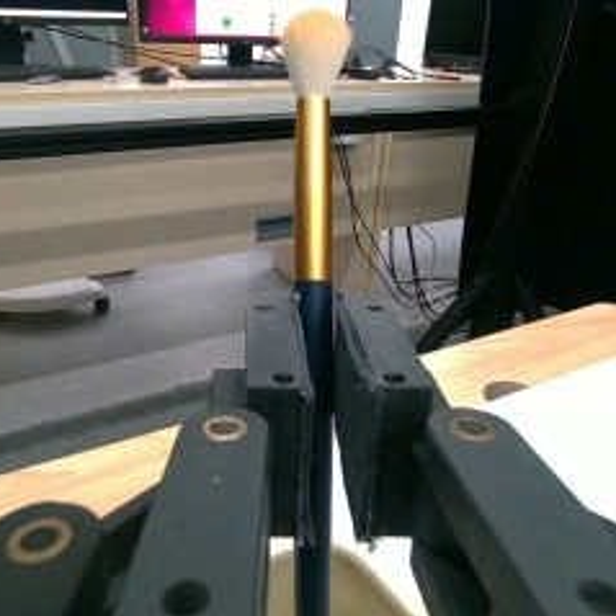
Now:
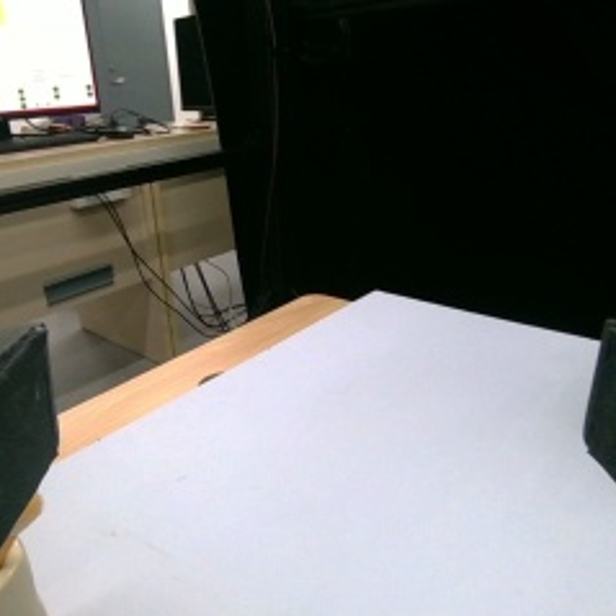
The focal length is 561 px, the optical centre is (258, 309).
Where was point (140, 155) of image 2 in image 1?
[383, 100]
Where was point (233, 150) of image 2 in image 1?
[493, 108]
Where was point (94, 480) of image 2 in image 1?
hidden
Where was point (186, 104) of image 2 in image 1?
[428, 50]
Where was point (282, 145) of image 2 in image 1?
[554, 110]
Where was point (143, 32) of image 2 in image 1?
out of view
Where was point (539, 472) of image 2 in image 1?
out of view
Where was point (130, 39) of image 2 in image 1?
out of view
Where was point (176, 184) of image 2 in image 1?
[411, 136]
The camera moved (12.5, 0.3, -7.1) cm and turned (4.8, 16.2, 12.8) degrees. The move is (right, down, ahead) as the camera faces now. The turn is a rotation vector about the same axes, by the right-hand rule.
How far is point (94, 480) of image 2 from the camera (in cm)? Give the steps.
Match in image 1: hidden, so can't triangulate
Estimated depth ≈ 40.3 cm
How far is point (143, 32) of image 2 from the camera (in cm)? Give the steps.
Match in image 1: out of view, so can't triangulate
Estimated depth ≈ 472.0 cm
